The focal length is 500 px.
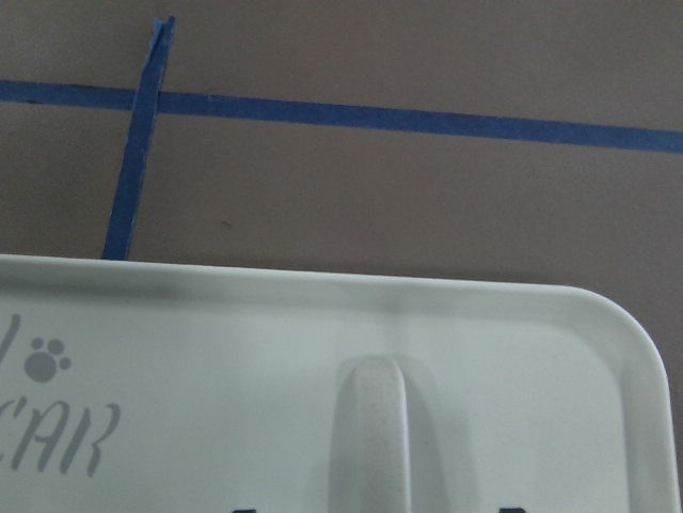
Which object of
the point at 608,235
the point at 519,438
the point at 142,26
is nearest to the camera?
the point at 519,438

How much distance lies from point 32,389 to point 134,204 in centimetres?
7.5

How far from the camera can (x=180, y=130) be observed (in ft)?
0.664

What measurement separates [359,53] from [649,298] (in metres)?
0.151

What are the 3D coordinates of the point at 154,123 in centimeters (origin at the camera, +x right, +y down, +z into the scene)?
(-7.7, -5.6, 20.3)

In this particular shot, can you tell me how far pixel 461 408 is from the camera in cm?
17.3

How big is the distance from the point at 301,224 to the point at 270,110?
5.1cm

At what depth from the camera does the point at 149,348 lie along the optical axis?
0.583ft

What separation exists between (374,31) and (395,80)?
2.6 cm

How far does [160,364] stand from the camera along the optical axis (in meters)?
0.176

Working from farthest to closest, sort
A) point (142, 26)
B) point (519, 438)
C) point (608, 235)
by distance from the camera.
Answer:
point (142, 26) > point (608, 235) > point (519, 438)

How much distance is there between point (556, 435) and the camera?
171 mm

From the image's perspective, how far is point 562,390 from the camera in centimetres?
17.5

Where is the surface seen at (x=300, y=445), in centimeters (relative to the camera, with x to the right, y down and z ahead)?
(-1.4, 6.4, 17.0)

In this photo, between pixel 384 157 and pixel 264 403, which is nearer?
pixel 264 403

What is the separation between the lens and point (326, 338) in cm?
17.9

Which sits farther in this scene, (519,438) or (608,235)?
(608,235)

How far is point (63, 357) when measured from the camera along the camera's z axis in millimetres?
176

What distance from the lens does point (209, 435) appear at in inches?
6.73

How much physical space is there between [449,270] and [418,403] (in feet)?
0.165

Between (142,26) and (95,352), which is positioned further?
(142,26)

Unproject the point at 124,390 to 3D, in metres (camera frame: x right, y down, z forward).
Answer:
(-0.076, 0.046, 0.174)
